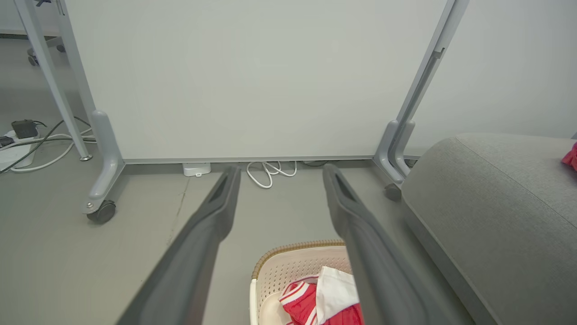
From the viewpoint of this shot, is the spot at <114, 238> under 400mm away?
no
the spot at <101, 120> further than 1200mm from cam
no
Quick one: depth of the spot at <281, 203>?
Estimated at 757mm.
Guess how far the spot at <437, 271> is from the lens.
The camera is 620mm from the spot at <437, 271>.
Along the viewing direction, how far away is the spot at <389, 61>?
It's roughly 701mm from the lens.
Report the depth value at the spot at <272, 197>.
The camera is 777mm from the spot at <272, 197>.
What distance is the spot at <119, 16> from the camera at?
Estimated at 494mm.
